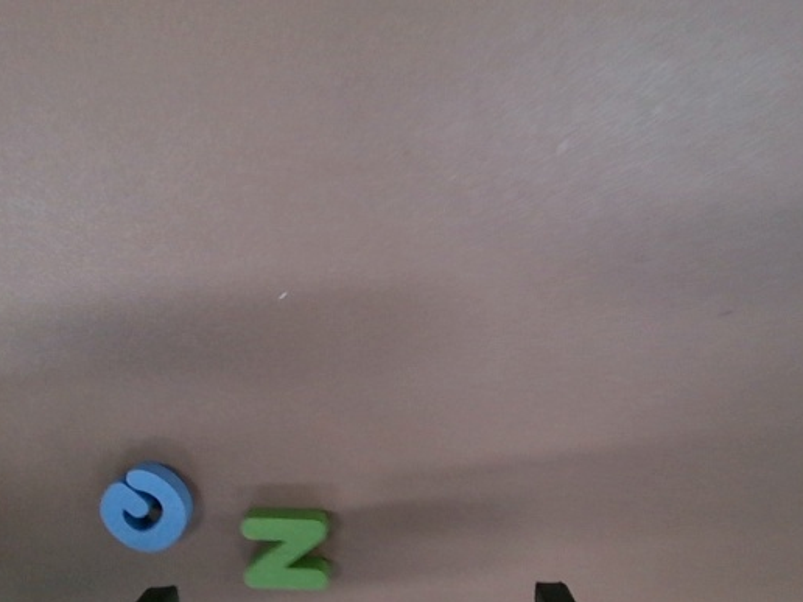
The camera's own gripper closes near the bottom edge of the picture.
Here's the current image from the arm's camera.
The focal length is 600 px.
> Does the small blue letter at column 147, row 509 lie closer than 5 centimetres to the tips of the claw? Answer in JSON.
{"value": false}
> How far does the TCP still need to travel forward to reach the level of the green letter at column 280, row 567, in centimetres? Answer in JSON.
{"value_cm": 6.2}
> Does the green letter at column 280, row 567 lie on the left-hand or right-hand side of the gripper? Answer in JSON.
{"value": "left"}
